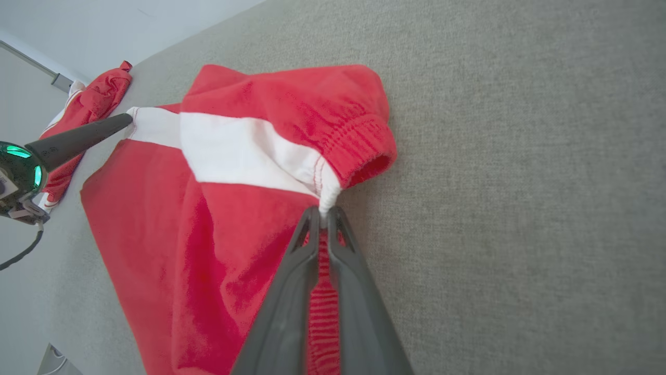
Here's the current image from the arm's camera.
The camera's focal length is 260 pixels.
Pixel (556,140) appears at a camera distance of 107mm.
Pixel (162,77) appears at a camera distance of 334mm.
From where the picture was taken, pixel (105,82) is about 382mm away.
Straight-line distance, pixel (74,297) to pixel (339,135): 340mm.
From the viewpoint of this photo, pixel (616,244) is 89mm away.
